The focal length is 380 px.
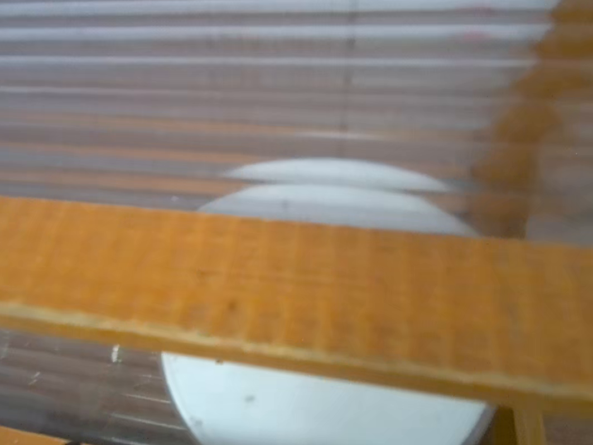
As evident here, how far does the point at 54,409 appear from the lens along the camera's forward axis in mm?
185

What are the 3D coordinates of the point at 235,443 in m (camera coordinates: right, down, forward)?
(-0.013, 0.044, 0.076)

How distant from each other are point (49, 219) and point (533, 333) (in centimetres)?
7.2

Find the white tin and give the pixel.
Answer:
(319, 432)

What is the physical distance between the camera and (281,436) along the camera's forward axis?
76mm

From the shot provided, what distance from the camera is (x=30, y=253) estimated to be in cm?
5.6

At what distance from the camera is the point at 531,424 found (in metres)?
0.147

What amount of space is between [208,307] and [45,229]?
0.103ft

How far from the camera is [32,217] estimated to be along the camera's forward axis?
59mm

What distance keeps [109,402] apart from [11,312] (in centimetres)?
16.6

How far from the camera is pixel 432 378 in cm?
4.6

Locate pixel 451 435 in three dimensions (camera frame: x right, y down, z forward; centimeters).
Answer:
(3.0, 4.0, 7.5)

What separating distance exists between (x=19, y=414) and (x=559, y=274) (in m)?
0.246

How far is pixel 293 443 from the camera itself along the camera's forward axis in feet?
0.248

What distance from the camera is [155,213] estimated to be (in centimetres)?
5.9
